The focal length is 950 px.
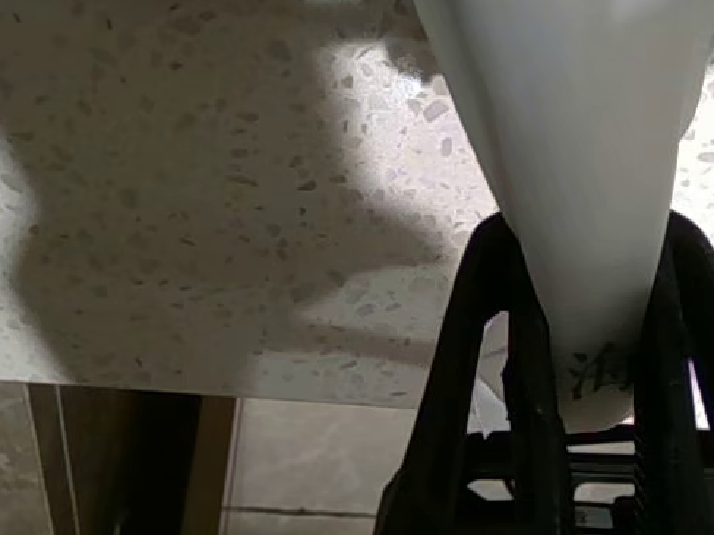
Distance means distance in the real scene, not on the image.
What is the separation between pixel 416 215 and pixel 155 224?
54 millimetres

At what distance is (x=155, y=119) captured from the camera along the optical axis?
18.8cm

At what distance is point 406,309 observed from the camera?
0.23 meters

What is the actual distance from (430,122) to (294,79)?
0.089 ft

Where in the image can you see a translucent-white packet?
(565, 6)

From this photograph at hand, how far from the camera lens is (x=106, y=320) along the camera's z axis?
23.1cm

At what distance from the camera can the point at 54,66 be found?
0.18 metres

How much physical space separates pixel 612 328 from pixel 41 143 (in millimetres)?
125

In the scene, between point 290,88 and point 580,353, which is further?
point 290,88

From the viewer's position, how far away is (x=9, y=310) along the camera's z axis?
22.9 cm

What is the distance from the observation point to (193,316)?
229mm

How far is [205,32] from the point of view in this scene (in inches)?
6.87

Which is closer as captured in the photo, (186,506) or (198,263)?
(198,263)

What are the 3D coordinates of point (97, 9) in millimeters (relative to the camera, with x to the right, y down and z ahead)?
(-43, -44, 172)

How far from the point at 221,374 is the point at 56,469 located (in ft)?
1.97

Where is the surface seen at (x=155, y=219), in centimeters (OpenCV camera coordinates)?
(-4.1, -1.0, 20.7)

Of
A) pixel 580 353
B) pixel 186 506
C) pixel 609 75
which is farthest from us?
pixel 186 506

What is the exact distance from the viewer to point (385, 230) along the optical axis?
0.680ft
